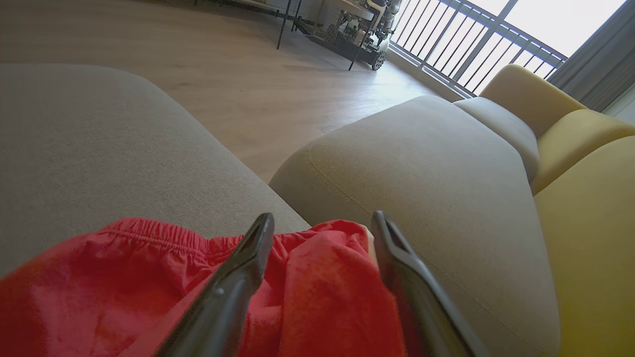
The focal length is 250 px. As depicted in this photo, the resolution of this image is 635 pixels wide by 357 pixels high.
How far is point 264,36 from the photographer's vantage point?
1.849 meters

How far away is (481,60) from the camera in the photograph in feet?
8.319

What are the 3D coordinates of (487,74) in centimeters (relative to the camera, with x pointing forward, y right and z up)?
(252.7, 178.6, 108.5)

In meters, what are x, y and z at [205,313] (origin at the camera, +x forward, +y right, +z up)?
(0.062, -0.028, -0.035)

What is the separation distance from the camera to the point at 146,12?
1.406 meters

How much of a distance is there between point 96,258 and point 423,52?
133.58 inches

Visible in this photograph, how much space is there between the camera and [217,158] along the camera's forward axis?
313 millimetres

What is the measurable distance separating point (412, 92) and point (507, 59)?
1060 millimetres

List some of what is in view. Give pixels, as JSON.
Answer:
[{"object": "garment", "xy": [307, 282]}]

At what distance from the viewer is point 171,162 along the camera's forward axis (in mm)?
272

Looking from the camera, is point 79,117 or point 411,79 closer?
point 79,117

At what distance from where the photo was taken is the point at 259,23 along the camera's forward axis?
6.805 feet

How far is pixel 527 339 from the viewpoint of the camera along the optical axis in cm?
34.6

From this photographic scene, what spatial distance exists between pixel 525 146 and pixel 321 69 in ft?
4.390

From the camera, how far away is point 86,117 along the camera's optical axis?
0.270 meters

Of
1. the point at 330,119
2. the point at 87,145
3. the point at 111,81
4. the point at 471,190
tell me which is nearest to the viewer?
the point at 87,145

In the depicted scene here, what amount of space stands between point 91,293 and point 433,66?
3350 mm

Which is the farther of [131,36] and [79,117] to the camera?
[131,36]
